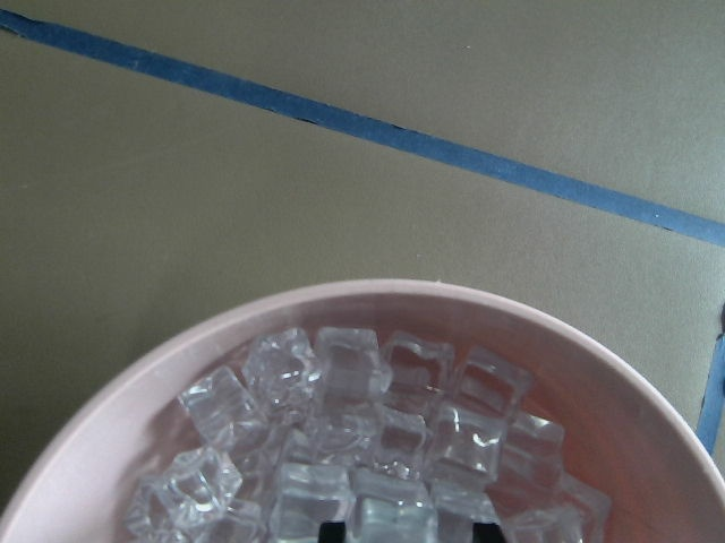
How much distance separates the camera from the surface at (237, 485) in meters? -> Maybe 0.17 metres.
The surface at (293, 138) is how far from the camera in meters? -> The depth is 0.23 metres.
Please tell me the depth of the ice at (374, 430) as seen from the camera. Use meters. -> 0.17 metres or so.
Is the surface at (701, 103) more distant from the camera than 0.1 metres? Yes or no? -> yes
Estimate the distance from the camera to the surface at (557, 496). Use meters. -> Approximately 0.18 metres.
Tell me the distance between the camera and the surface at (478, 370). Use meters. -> The surface at (478, 370) sits about 0.18 metres away.
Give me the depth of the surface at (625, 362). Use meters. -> It's 0.24 metres away.
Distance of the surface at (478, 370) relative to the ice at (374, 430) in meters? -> My estimate is 0.04 metres.
